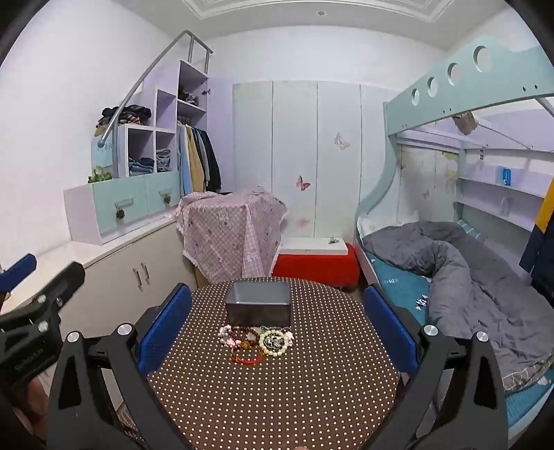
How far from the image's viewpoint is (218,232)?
1.27 m

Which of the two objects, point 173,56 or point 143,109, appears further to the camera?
point 173,56

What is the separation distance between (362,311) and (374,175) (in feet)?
5.10

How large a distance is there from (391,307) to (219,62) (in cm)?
232.5

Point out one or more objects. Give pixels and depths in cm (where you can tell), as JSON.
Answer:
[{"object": "cloth-covered stand", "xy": [232, 232], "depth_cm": 125.2}, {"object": "grey rectangular box", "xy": [260, 305], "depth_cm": 42.6}, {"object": "grey duvet", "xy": [467, 273]}, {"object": "round table", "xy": [277, 391], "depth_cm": 27.6}, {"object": "cream bead bracelet", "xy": [275, 343]}, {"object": "red stool", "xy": [319, 265], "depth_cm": 164.3}]

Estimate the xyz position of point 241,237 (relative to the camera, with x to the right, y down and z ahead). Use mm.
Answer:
(-198, 65, 1244)

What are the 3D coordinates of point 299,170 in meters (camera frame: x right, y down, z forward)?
(0.205, -0.480, 1.816)

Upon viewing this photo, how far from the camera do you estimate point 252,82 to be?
1.64 m

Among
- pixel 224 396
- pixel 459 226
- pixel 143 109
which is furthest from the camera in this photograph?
pixel 459 226

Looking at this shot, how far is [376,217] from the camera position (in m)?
1.79

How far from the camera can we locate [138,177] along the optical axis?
3.198ft

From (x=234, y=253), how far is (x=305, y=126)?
1.22m

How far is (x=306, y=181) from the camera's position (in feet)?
6.02

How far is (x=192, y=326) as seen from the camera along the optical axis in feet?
1.42

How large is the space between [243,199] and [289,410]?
49.78 inches

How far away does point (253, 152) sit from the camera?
71.74 inches

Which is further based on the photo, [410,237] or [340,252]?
[340,252]

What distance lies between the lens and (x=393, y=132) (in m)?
1.44
